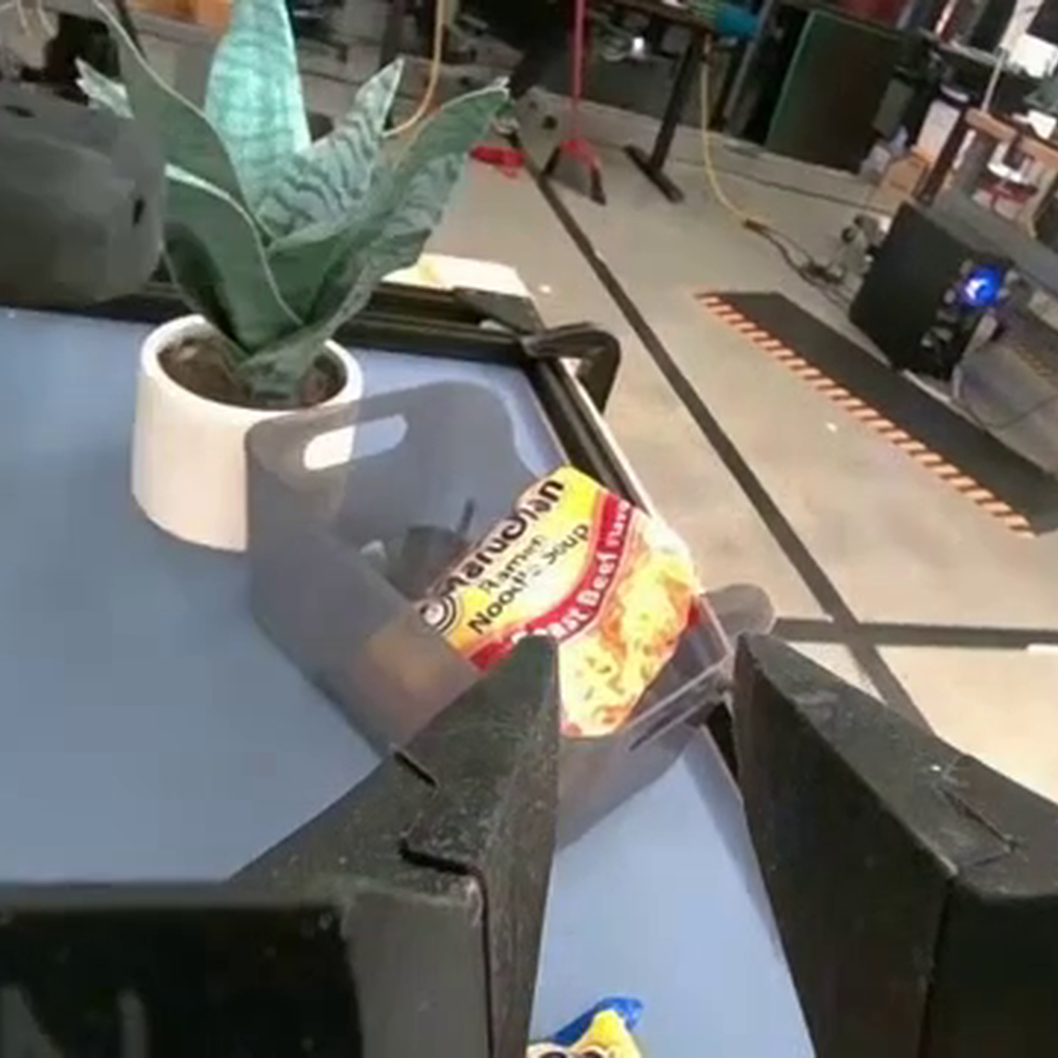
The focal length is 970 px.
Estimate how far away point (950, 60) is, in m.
4.250
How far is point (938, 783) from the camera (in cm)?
7.0
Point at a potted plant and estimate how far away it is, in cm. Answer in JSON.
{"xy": [298, 218], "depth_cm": 37.8}
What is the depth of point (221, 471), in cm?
42.2
